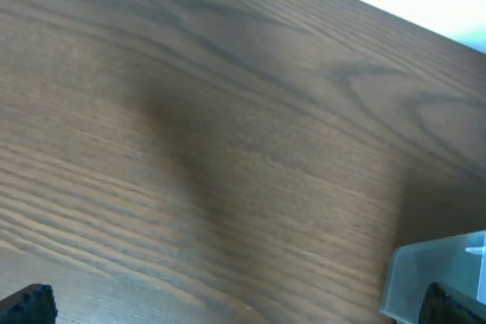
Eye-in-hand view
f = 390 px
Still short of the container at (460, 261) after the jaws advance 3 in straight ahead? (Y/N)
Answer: Y
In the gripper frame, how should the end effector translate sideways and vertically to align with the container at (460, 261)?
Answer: You'd move 0.161 m right and 0.104 m down.
